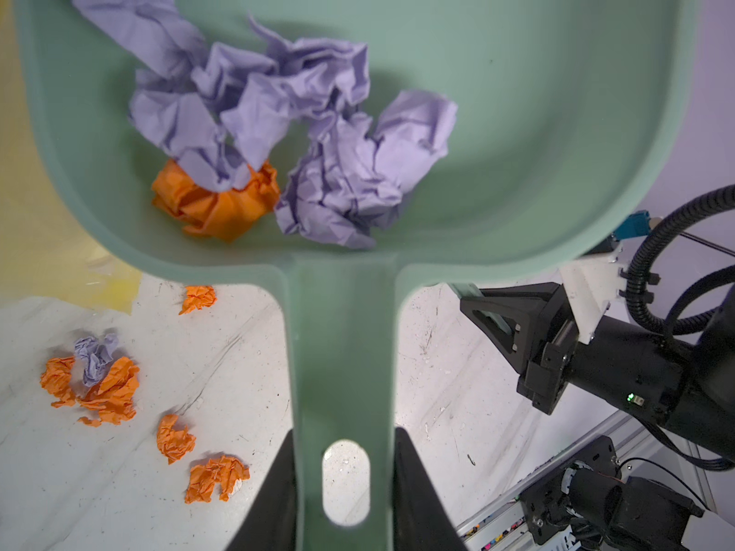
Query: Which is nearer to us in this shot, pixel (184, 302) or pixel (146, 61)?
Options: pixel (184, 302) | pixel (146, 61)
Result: pixel (146, 61)
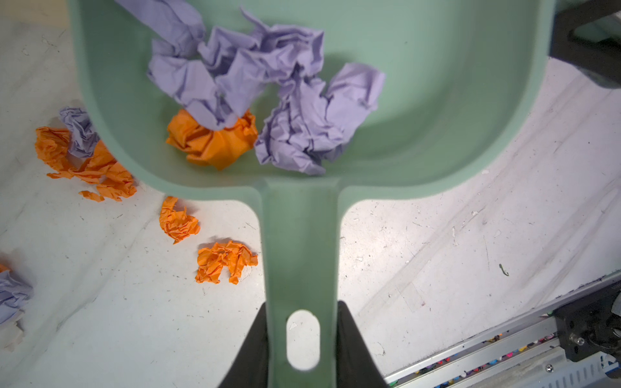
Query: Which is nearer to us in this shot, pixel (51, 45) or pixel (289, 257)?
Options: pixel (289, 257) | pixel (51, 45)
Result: pixel (289, 257)
